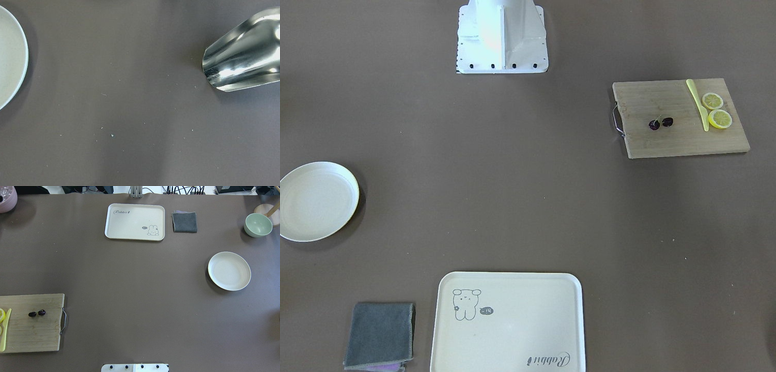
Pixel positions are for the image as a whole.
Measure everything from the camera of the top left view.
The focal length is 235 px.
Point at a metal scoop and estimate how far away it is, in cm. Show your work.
Location: (256, 51)
Edge pixels: (250, 17), (267, 84)
Size in pixels = √((267 - 250)² + (84 - 17)²) = 69 px
Actual size ≈ 9.2 cm
Distance = focal length × actual size / size in pixels = 235 × 9.2 / 69 = 31.3 cm
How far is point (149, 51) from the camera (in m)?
0.36
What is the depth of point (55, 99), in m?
0.37
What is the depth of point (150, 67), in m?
0.36
